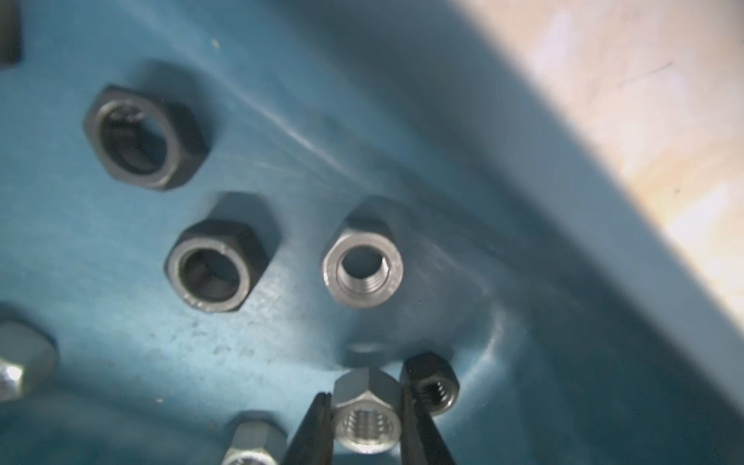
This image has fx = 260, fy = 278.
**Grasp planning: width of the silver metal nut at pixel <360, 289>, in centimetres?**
2.6 cm or so.

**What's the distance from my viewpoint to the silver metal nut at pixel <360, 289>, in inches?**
About 3.5 in.

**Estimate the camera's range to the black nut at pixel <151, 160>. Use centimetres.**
Roughly 7.4 cm from the viewpoint.

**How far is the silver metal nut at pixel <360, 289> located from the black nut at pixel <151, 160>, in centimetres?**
Close to 7.2 cm.

